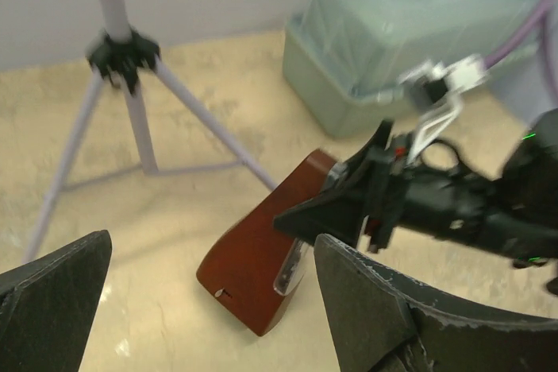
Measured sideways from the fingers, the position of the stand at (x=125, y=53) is 0.082 m left.
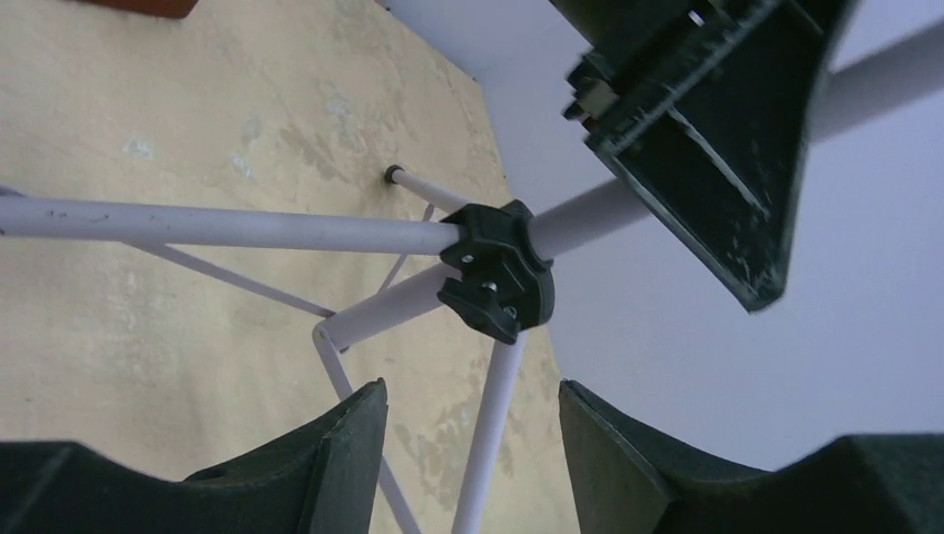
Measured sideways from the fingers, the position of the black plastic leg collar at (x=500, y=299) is 0.011 m right.
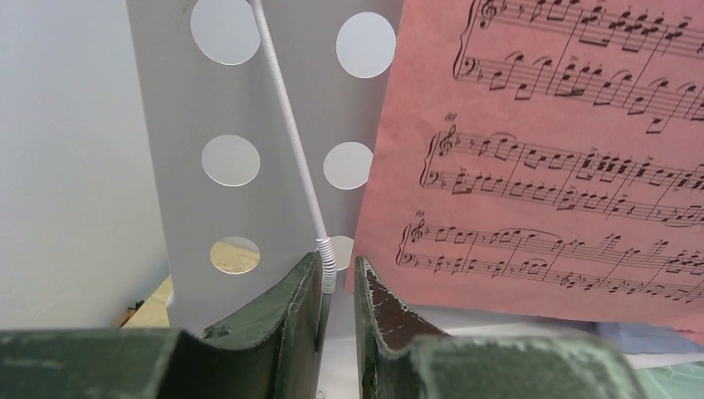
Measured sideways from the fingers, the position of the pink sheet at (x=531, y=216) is 0.078 m right.
